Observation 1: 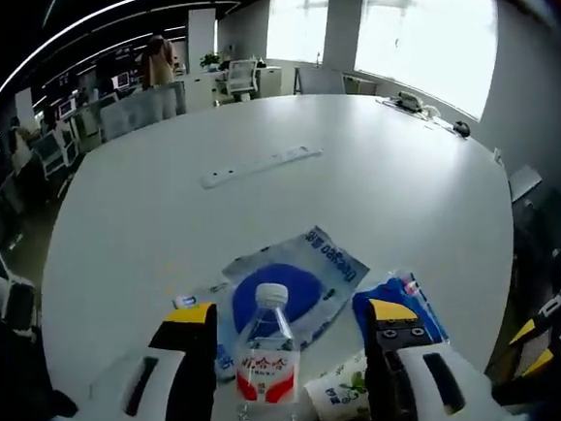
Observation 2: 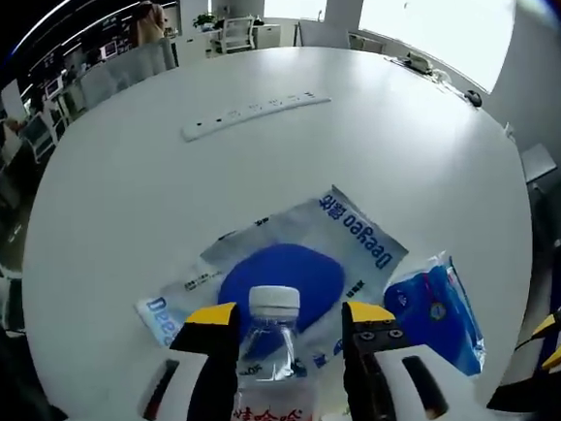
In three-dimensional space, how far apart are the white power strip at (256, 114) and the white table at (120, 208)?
25.4 centimeters.

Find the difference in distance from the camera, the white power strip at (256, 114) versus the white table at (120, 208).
11.6 centimeters.

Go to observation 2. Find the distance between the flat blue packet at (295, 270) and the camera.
15.9 centimeters.

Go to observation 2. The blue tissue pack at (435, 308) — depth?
13.2 centimeters.

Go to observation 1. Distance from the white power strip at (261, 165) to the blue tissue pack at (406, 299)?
37.2 centimeters.

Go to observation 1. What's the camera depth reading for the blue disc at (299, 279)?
23.4 centimeters.

